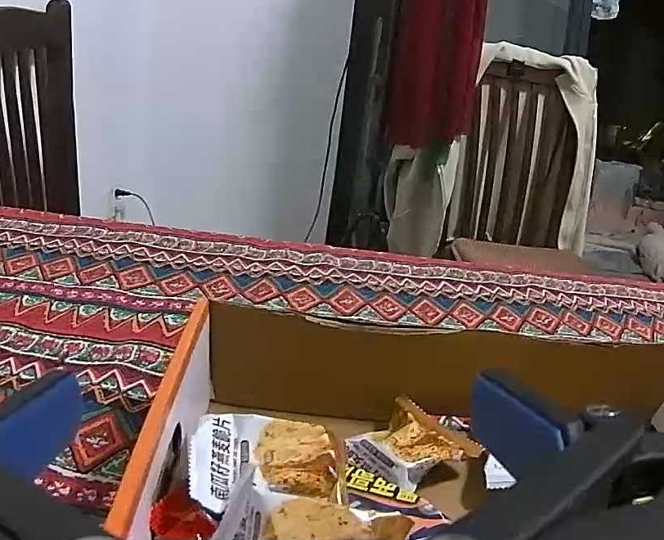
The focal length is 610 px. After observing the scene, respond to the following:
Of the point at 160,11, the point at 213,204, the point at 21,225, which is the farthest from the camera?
the point at 213,204

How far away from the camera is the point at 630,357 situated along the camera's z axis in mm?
354

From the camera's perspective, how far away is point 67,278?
1.572ft

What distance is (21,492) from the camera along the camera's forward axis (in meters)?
0.069

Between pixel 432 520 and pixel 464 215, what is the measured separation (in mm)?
1414

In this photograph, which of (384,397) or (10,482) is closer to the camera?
(10,482)

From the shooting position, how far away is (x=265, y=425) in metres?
0.280

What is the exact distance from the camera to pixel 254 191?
190.3 centimetres

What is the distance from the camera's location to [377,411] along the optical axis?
0.362m

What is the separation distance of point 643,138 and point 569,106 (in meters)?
2.462

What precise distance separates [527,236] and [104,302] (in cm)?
141.3

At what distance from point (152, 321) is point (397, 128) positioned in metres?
1.185

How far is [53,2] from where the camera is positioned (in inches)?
37.14

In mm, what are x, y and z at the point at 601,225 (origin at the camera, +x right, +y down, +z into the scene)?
(1611, -241, 3395)

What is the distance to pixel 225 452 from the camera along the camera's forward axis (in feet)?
0.851

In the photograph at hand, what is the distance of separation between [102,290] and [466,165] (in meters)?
1.250

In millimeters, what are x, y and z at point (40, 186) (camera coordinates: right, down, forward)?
(-504, -141, 969)

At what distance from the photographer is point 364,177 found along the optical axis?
1.762m

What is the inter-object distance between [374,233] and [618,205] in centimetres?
238.7

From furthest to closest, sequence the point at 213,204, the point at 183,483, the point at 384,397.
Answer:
the point at 213,204 > the point at 384,397 > the point at 183,483

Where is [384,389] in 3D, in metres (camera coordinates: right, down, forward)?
(0.032, 0.071, 0.356)

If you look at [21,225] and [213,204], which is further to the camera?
[213,204]

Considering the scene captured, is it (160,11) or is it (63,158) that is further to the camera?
(160,11)
